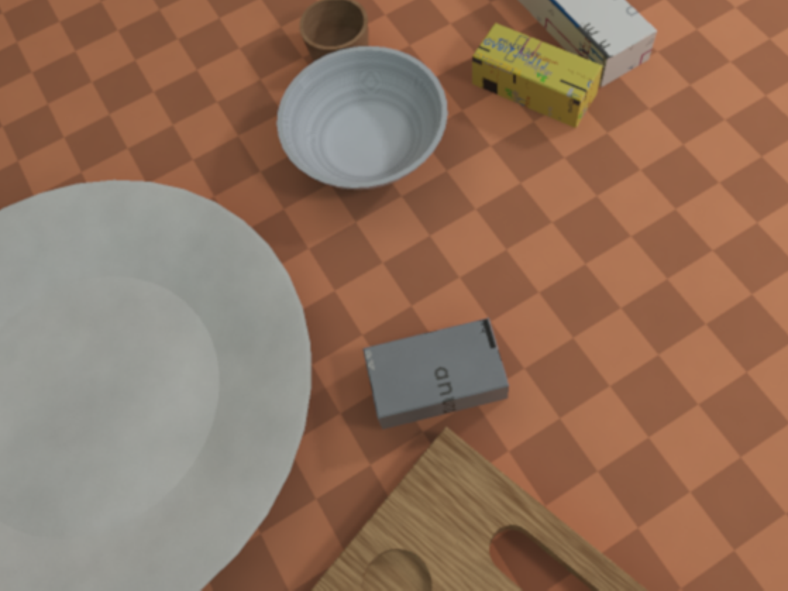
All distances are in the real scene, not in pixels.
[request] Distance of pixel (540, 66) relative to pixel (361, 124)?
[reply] 4.3 inches
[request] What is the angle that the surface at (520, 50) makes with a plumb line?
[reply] 90 degrees
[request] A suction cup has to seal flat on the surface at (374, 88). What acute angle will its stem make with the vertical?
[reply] 44 degrees
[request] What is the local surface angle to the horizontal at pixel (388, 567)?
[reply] 0 degrees
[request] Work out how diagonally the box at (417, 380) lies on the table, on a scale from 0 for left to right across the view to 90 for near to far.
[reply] 13 degrees
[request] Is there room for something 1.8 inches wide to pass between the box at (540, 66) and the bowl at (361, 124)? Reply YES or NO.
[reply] NO
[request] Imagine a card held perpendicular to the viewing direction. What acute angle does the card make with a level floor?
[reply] 24 degrees
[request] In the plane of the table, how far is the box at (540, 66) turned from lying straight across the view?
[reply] 31 degrees
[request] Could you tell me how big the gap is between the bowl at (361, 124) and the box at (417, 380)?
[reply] 3.4 inches
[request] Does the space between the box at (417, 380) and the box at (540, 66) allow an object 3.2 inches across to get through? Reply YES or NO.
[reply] YES
